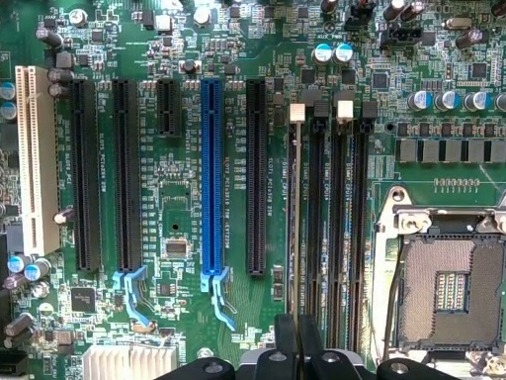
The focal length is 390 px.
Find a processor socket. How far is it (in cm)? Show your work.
Pixel: (452, 288)
Edges: (450, 349), (456, 234)
Span in the image = √((456 - 450)² + (349 - 234)²) = 115 px
True span ≈ 5.8 cm
Depth = focal length × true span / span in the image = 390 × 5.8 / 115 = 19.7 cm
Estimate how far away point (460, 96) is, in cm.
18.3
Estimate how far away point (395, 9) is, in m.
0.170
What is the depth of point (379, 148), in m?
0.186
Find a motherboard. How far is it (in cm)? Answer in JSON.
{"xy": [175, 204], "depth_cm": 19.1}
